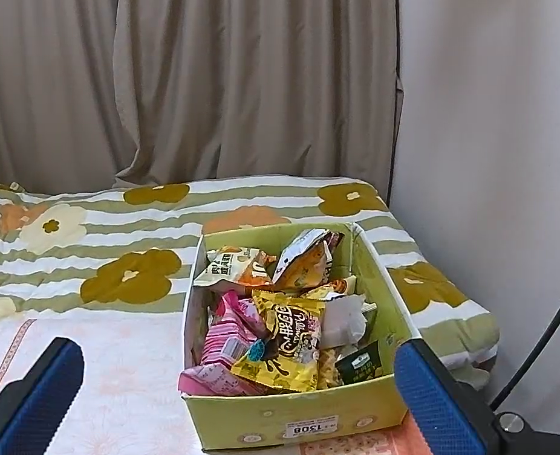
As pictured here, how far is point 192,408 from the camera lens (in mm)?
310

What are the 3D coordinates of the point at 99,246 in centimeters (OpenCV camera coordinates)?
(-57.1, 6.1, 107.9)

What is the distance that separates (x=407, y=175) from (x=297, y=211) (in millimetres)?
527

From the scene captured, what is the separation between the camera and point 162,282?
36.55 inches

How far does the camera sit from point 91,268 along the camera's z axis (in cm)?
97.0

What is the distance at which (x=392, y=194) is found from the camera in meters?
1.585

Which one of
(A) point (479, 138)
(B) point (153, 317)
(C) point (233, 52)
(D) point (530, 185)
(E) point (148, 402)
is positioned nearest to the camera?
(E) point (148, 402)

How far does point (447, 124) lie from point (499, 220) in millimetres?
395

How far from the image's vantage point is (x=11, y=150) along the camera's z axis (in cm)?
144.5

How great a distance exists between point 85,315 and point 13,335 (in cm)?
29.2

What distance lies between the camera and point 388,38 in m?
1.337

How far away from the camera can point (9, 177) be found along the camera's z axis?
1.499 meters

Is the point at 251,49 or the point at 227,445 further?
the point at 251,49

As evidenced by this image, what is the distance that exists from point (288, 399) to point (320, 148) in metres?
1.385

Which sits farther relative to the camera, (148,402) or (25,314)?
(25,314)

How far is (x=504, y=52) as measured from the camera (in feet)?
2.556

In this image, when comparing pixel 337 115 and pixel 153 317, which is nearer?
pixel 153 317

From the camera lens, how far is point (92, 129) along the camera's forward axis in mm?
1431

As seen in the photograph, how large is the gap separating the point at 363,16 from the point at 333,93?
0.363 metres

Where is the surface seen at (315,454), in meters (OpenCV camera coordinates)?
(0.047, 0.255, 0.361)

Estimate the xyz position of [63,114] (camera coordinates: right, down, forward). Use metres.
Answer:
(-0.944, -0.512, 1.383)

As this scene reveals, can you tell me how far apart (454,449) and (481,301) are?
1055mm

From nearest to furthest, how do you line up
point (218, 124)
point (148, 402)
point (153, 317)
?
point (148, 402) < point (153, 317) < point (218, 124)
